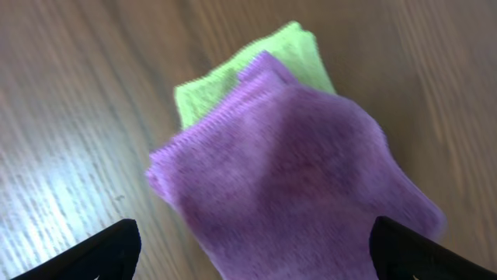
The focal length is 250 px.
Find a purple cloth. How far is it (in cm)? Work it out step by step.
Location: (280, 178)
Opposite edges: (209, 255), (376, 124)
Size in the image = √((376 - 209)² + (255 - 124)²) = 212 px
True size ≈ 12.9 cm
Distance from the camera = focal length × true size / size in the image = 250 × 12.9 / 212 = 15.2 cm
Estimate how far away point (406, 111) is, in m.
0.251
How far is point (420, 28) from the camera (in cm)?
26.4
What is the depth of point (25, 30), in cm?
17.3
